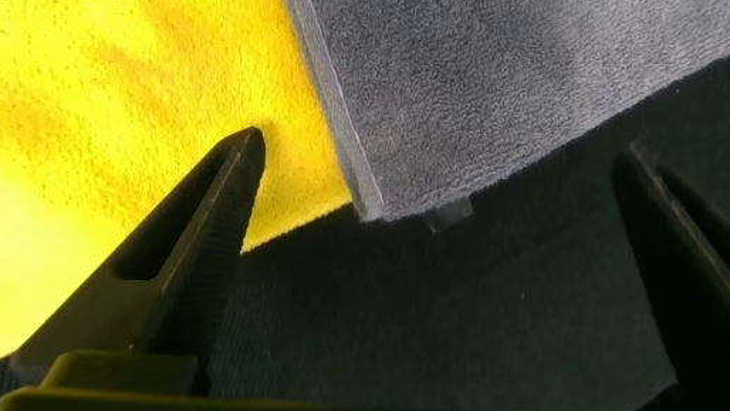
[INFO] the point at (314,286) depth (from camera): 6.1 inches
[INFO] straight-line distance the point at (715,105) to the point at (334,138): 6.4 inches
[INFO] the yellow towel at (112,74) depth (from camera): 4.5 inches
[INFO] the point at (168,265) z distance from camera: 3.3 inches
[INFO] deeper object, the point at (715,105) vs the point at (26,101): The point at (715,105)
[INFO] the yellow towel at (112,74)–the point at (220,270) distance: 2.3 inches
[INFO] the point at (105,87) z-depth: 4.6 inches
